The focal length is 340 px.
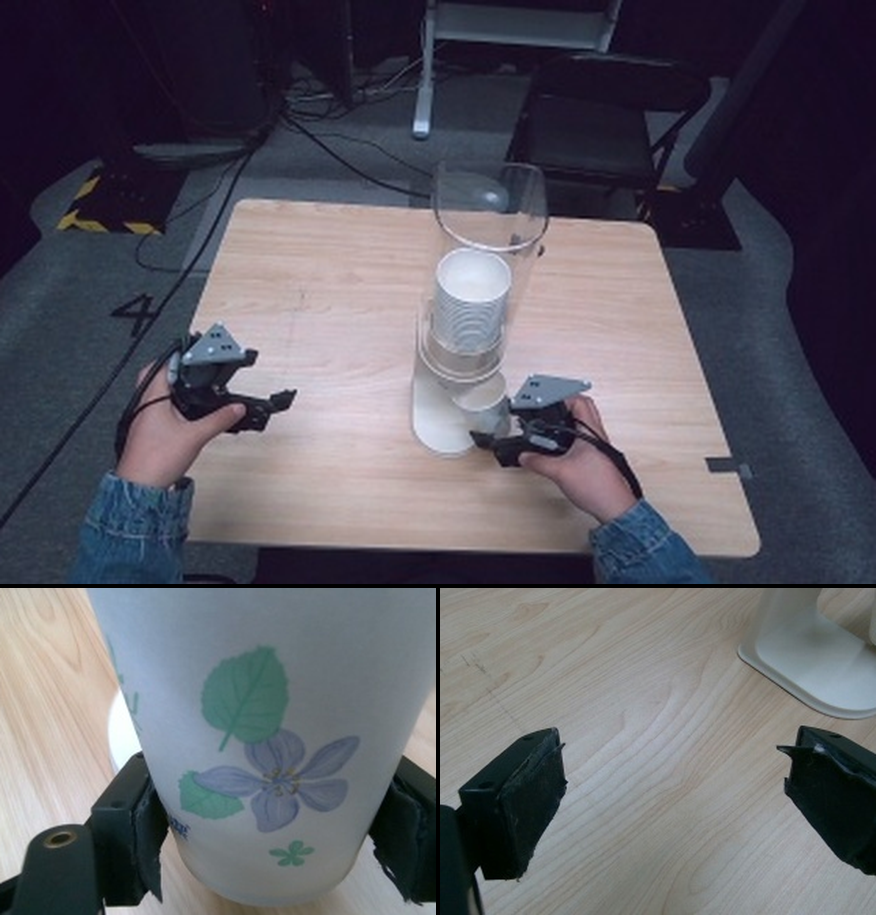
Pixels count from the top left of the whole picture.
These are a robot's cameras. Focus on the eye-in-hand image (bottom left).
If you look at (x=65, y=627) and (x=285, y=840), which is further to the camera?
(x=65, y=627)

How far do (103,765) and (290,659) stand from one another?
128mm

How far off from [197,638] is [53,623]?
7.94 inches

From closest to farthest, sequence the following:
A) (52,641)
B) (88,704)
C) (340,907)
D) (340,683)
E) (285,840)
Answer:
(340,683)
(285,840)
(340,907)
(88,704)
(52,641)

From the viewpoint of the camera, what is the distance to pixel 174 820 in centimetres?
7.7

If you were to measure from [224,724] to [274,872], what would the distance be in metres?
0.040

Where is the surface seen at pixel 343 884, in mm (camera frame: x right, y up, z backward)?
(45, -47, -119)

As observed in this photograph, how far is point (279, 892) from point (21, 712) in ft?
0.506

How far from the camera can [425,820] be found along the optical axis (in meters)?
0.068

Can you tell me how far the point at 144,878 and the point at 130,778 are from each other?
2.3cm

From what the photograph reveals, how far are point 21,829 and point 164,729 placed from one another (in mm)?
117

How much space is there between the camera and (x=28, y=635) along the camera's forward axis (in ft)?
0.660

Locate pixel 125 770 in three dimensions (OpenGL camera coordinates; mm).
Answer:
(-23, -5, -85)

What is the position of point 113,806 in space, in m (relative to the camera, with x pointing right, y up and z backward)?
(-0.021, -0.011, -0.071)

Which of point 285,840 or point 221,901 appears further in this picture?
point 221,901

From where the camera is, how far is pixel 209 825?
0.066m

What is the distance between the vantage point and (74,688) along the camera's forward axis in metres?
0.177

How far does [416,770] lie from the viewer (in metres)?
0.080

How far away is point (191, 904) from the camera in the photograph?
0.120 metres

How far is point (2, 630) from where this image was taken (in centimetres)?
20.5

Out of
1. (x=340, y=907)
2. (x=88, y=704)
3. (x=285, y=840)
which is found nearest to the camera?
(x=285, y=840)

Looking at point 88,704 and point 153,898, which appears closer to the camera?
point 153,898

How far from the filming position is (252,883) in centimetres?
7.6
